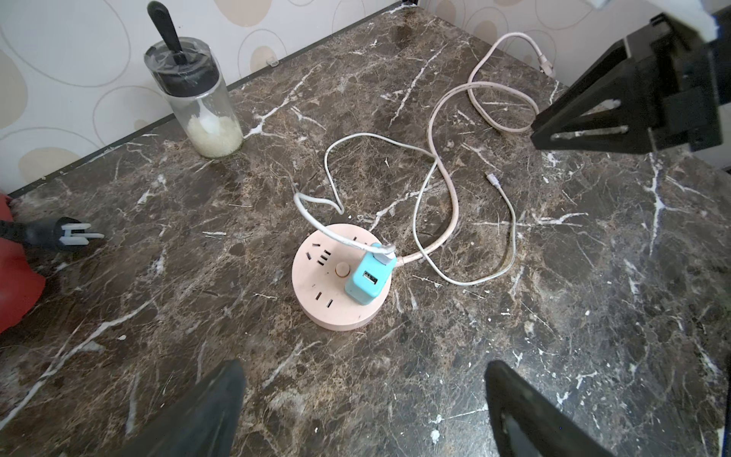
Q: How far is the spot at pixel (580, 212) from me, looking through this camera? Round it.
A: 0.36 meters
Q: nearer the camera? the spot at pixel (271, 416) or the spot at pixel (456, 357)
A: the spot at pixel (271, 416)
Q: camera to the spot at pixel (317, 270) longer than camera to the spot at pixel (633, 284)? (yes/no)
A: no
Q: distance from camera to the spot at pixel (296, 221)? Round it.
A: 0.31 meters
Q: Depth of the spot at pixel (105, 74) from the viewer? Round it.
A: 0.32 meters
